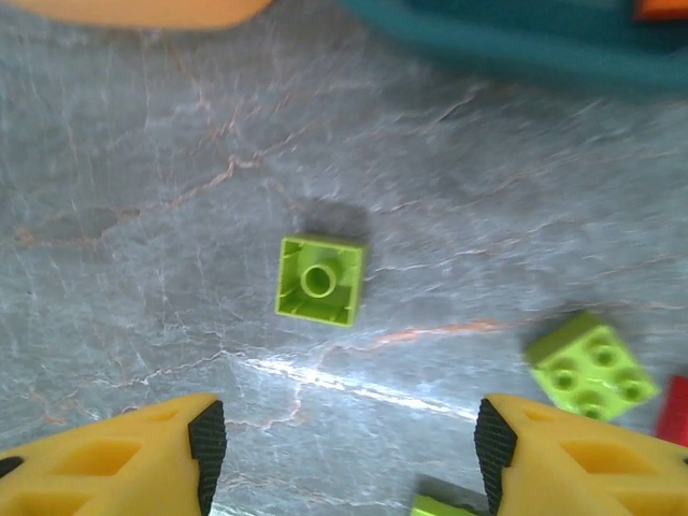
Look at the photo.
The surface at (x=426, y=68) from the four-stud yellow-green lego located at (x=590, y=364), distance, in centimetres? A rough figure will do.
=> 13
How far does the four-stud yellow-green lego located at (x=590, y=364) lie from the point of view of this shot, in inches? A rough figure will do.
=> 6
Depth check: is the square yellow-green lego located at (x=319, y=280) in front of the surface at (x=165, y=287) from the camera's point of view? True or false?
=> true
